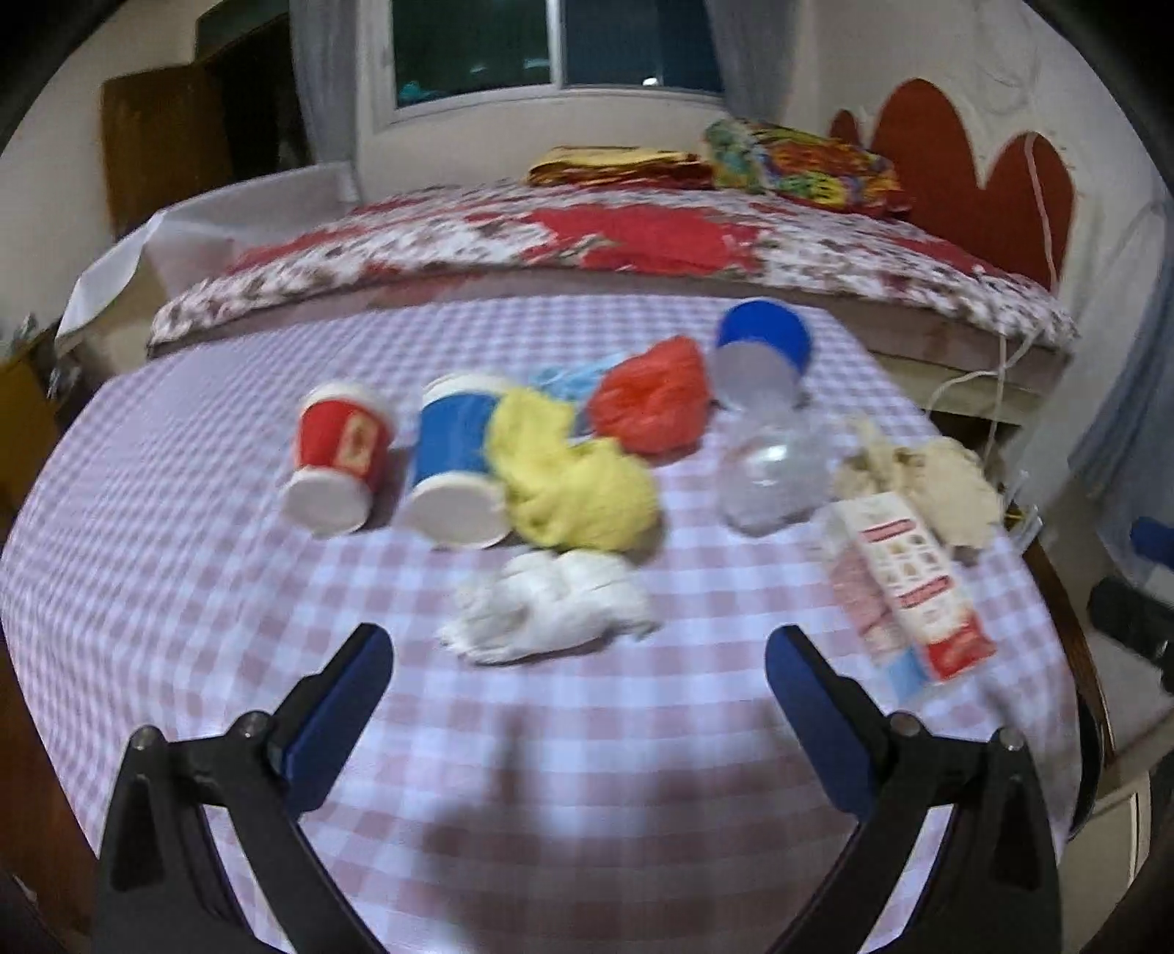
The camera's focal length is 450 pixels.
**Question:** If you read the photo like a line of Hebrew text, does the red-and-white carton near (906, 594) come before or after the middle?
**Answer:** before

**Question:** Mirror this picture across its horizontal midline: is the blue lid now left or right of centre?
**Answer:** right

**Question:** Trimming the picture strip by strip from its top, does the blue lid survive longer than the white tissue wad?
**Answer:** no

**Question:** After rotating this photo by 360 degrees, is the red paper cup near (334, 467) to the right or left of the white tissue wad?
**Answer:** left

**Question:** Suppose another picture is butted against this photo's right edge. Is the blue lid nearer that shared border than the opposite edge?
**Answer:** yes

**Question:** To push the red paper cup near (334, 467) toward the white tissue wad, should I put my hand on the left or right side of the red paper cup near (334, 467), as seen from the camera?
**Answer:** left

